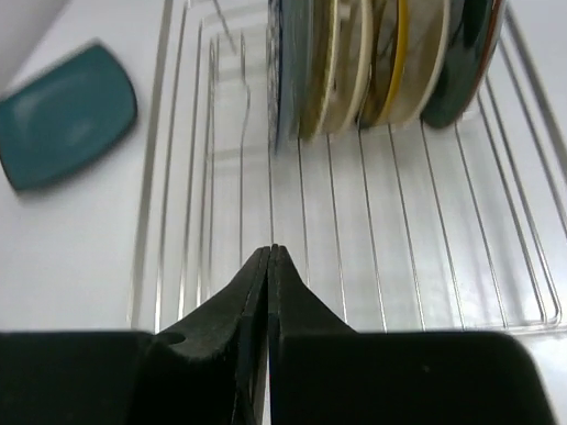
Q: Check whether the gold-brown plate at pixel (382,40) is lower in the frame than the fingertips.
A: Nope.
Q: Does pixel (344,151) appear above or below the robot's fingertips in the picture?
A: Above.
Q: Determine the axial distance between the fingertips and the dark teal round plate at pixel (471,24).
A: 0.196 m.
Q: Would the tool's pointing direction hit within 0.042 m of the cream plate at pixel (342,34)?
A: Nope.
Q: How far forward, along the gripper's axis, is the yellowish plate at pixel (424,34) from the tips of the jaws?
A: 0.220 m.
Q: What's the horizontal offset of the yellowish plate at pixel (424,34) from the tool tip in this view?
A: 0.109 m to the right.
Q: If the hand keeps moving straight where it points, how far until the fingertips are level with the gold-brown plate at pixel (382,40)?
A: 0.229 m.
